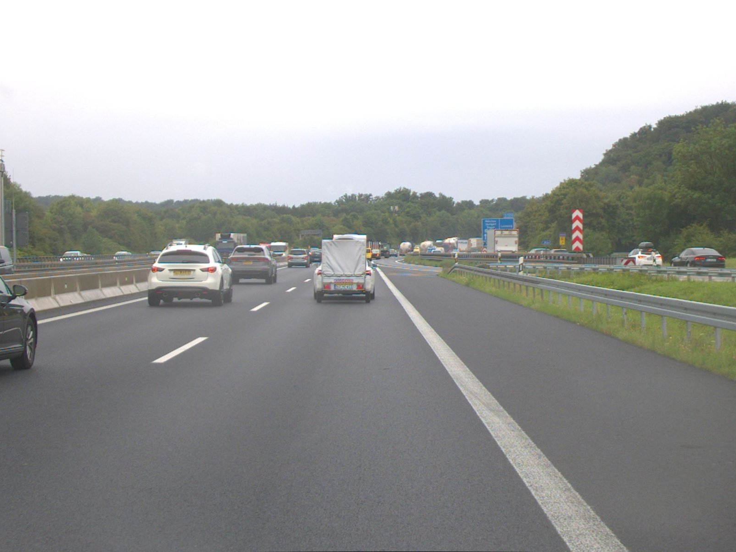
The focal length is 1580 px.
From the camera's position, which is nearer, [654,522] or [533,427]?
[654,522]

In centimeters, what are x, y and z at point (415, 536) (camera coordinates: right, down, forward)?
(25, 138, 843)

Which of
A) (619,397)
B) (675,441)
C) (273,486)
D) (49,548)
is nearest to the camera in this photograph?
(49,548)

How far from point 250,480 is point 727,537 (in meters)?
3.34

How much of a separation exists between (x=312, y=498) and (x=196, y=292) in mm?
31261

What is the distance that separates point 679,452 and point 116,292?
117ft

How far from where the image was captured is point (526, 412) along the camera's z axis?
1490 centimetres

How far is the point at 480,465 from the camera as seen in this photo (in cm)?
1111

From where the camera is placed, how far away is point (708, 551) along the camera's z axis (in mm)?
7884

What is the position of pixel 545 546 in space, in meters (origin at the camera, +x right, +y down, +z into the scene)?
(0.91, 1.38, 8.08)

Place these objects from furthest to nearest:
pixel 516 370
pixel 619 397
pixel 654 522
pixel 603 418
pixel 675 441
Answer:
pixel 516 370 → pixel 619 397 → pixel 603 418 → pixel 675 441 → pixel 654 522

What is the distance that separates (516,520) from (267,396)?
7661 mm

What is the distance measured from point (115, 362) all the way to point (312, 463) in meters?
10.3

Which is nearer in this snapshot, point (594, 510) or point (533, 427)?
point (594, 510)

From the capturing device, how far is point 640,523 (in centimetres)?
871

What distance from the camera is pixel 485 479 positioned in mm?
10399

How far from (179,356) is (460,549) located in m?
14.2

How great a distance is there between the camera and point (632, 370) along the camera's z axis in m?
20.0

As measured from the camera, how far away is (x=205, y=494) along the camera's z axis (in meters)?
9.75

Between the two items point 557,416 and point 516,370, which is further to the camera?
point 516,370

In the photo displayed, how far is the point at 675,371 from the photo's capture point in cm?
1985

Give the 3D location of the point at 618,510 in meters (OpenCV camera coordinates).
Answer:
(1.46, 1.36, 9.17)

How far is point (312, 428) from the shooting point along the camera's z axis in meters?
13.2
